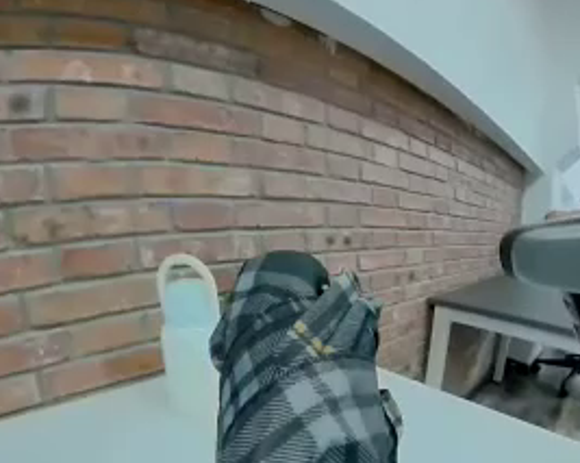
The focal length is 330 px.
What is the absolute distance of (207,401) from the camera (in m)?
0.416

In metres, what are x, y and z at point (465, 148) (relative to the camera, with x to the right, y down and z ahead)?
(0.781, -0.405, 1.414)

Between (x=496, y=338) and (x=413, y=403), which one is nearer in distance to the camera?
(x=413, y=403)

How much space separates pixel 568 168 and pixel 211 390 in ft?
10.218

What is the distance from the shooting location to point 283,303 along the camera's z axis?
0.388 feet

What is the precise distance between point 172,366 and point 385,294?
0.780m

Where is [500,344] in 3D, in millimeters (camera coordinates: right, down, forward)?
(1503, 730, 1961)

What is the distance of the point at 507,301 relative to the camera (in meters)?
1.132

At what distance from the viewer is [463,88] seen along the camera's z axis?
3.385 ft

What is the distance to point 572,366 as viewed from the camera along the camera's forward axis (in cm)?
180.0

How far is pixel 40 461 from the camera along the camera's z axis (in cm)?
30.5

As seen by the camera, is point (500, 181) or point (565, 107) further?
point (565, 107)

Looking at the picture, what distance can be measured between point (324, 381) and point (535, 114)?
7.621 ft

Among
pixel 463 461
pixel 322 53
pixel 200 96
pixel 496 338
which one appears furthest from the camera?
pixel 496 338

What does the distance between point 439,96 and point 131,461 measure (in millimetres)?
1294

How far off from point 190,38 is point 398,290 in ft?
3.043

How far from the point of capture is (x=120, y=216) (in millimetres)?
524

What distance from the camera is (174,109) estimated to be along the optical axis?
589mm

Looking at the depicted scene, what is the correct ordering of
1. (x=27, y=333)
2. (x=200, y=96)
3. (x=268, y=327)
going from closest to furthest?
(x=268, y=327) < (x=27, y=333) < (x=200, y=96)

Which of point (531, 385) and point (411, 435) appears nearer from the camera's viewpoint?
point (411, 435)

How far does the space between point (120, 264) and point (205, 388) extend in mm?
256

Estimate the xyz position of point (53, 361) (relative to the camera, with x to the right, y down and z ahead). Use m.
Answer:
(-0.389, 0.187, 0.439)

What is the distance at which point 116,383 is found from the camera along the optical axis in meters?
0.501
